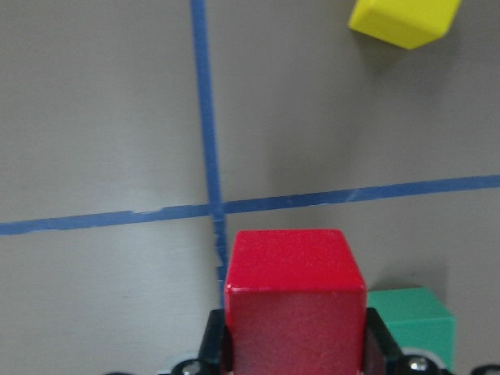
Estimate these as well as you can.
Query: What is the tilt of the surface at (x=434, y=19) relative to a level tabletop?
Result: 5 deg.
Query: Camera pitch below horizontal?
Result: 80 deg.
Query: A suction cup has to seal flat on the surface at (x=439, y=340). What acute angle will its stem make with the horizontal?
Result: 89 deg.
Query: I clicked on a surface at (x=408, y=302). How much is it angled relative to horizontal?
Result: 90 deg.
